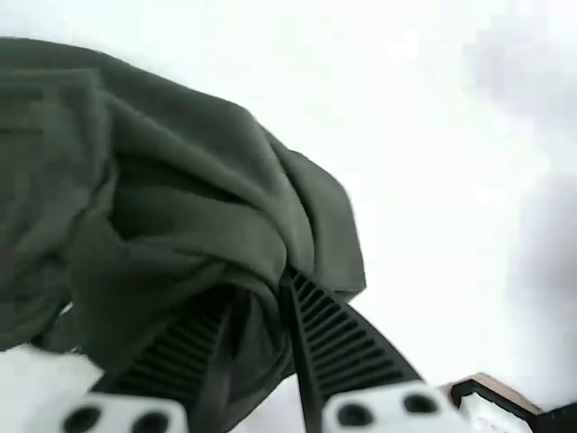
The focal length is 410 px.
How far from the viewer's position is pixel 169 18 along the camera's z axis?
7.22 inches

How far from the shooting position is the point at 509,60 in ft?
0.62

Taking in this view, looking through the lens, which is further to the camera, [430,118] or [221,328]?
[430,118]

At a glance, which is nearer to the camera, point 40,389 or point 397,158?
point 397,158

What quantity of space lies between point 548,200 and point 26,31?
0.27 metres

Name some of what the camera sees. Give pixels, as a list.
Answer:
- dark shirt (161,207)

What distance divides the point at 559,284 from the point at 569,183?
0.203ft

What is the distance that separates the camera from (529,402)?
0.894 ft

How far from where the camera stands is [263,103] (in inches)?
7.78

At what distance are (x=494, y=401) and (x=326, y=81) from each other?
0.757 feet

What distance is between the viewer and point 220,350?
0.10m

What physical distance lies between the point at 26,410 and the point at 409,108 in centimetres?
31.8

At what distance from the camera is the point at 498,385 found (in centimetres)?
26.9

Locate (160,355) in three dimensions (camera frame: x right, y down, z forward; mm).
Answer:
(-28, 31, 90)

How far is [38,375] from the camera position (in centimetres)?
27.1

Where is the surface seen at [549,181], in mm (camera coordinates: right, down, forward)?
(136, -18, 213)

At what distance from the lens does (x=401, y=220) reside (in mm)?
222

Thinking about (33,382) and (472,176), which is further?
(33,382)
